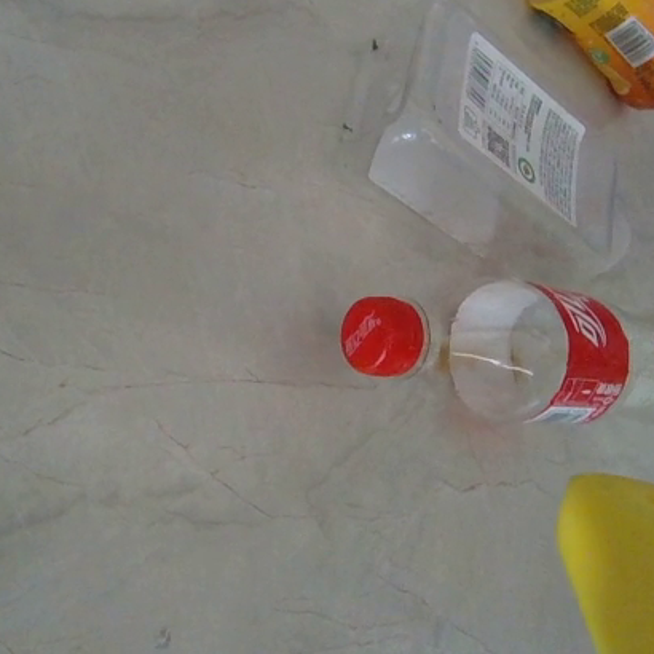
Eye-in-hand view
> Moving sideways, through which edge could the yellow-and-orange label @ (642,35) leave the frame only after the longer trip: right or left?
left
> Nudge the red cap @ (383,335) a little rightward in the picture: are the red label @ (592,386) and the red cap @ (383,335) then closer together or further apart?
closer together
> Would pushing the red cap @ (383,335) to the left, as seen from the camera, move it toward the red label @ (592,386)?
no
> Is it correct to say that the red label @ (592,386) sits farther from the camera than the yellow-and-orange label @ (642,35)?
no
> In a depth map from this camera where larger values mean farther, would the red cap @ (383,335) have a smaller value than the yellow-and-orange label @ (642,35)?
yes
